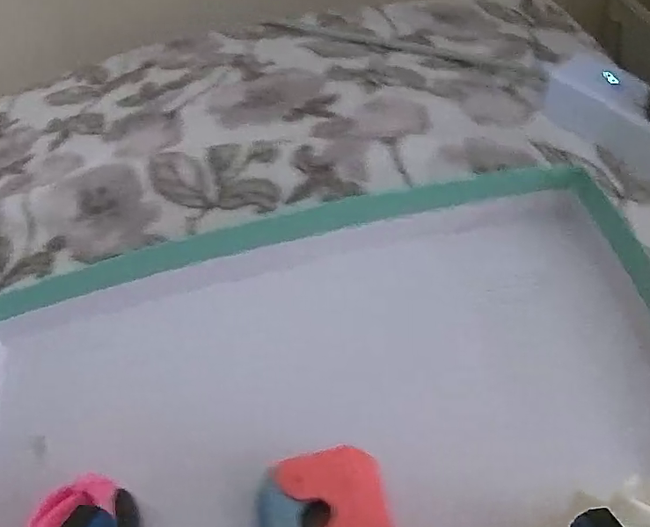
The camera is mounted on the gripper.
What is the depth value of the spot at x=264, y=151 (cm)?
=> 28.2
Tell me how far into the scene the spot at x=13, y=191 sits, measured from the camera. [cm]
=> 31.7
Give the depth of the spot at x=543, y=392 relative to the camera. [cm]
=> 18.7
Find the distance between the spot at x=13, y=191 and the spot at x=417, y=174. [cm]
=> 25.6
